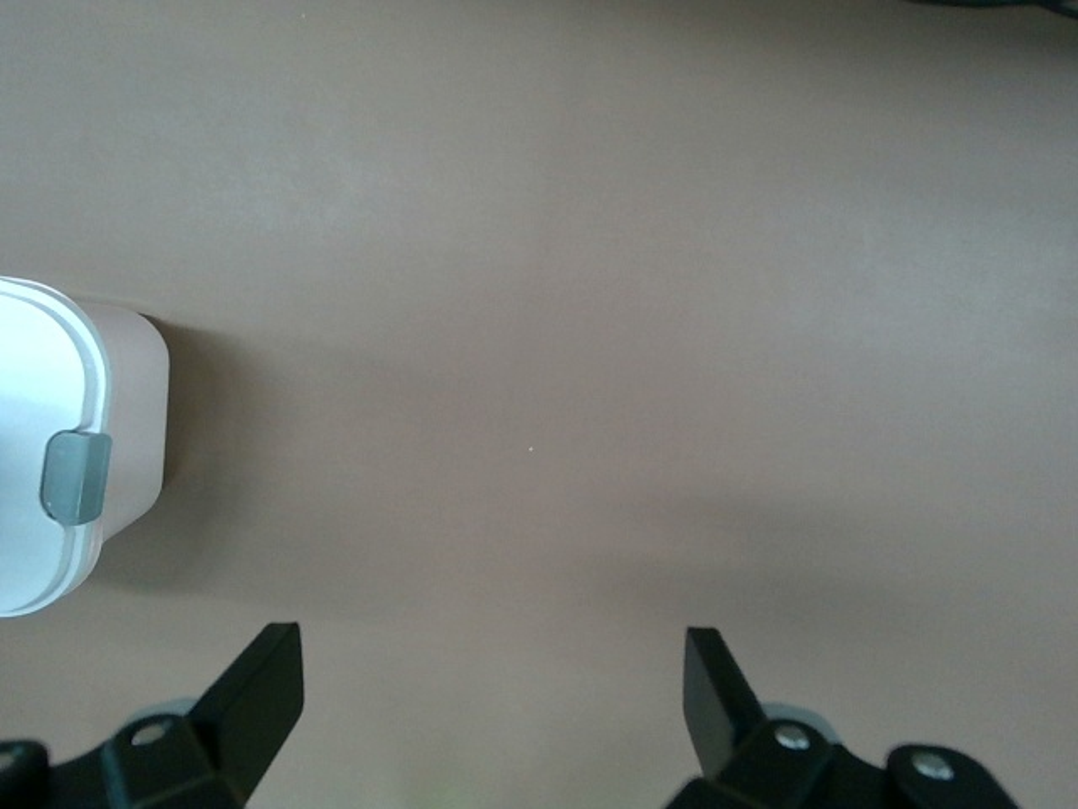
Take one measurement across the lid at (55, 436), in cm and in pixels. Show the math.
Real size ≈ 22.5 cm
Endpoints: (55, 292), (55, 599)
Apparent size = 599 - 292 = 307 px
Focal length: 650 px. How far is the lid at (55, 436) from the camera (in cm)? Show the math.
Distance = focal length · real size / apparent size = 650 · 22.5 / 307 = 47.6 cm
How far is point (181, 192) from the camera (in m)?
0.573
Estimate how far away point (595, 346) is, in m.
0.599
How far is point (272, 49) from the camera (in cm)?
55.7
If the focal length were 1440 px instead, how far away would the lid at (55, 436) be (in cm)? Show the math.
Distance = focal length · real size / apparent size = 1440 · 22.5 / 307 = 105.5 cm
